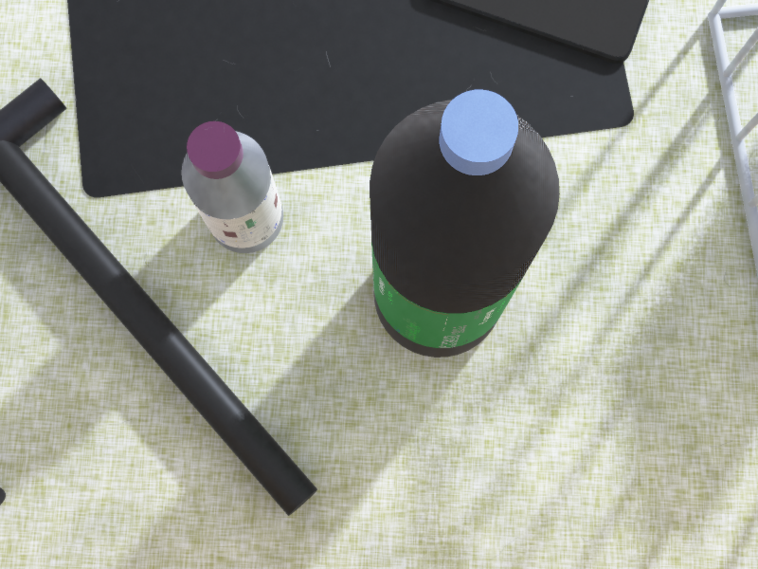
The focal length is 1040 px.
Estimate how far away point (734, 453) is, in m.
0.682
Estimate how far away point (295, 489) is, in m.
0.653
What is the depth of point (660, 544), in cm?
66.9
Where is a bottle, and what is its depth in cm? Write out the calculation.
Location: (457, 220)
Edge pixels: (370, 174), (529, 266)
Apparent size = √((529 − 370)² + (266 − 174)²) = 184 px
Actual size ≈ 8.5 cm
Depth = focal length × actual size / apparent size = 1040 × 8.5 / 184 = 48.0 cm
